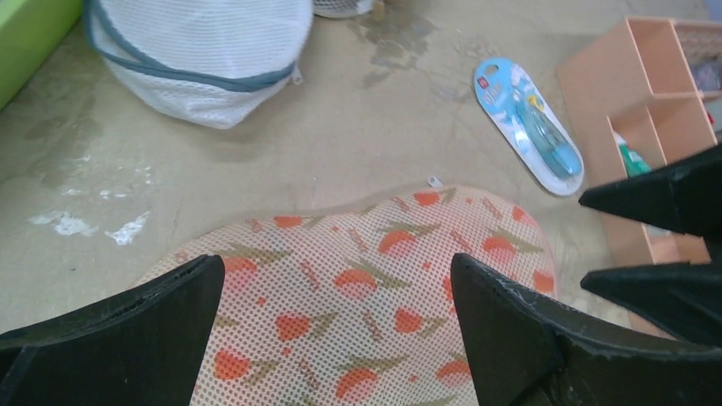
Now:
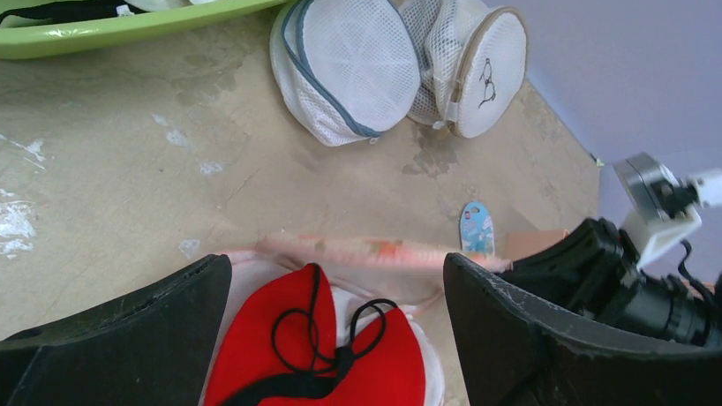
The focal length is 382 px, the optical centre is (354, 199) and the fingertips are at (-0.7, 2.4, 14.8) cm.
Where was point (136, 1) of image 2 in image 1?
out of view
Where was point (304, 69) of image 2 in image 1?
[136, 63]
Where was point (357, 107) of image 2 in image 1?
[239, 57]
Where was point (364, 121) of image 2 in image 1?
[256, 69]
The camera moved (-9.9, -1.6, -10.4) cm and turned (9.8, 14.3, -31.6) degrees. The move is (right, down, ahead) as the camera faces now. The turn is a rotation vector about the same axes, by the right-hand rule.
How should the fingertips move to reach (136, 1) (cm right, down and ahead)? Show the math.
Match in image 1: out of view, so can't triangulate
Estimated depth ≈ 25.9 cm
Right of the camera ≈ -15.0 cm
Down from the camera ≈ -13.6 cm
From the fingertips = (right, down, depth) − fingertips = (-15.0, -13.6, 25.9) − (-0.7, 2.4, 14.8) = (-14.3, -16.0, 11.1) cm
Between the fingers? no
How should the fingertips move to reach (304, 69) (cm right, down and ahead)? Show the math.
Match in image 1: (136, 63)
Lens distortion: small
With the camera's turn undone = (136, 63) rotated by (-9.8, -14.3, 31.6) degrees = (119, -11)
Parallax in x = 119 − 304 = -185 px
Pixels from centre = 119 − 354 = -235 px
Depth = (focal length × move right − pixels from centre × move ahead) ÷ parallax = (382 × (-9.9) − (-235) × (-10.4)) ÷ (-185) = (-3781.8 − 2444) ÷ (-185) = -6225.8 ÷ (-185) = 33.7 cm
Right of the camera = (x − centre x) × depth ÷ focal length = (304 − 354) × 33.7 ÷ 382 = -4.4 cm
Down from the camera = (y − centre y) × depth ÷ focal length = (69 − 199) × 33.7 ÷ 382 = -11.5 cm
From the fingertips = (right, down, depth) − fingertips = (-4.4, -11.5, 33.7) − (-0.7, 2.4, 14.8) = (-3.7, -13.9, 18.9) cm
Between the fingers? no
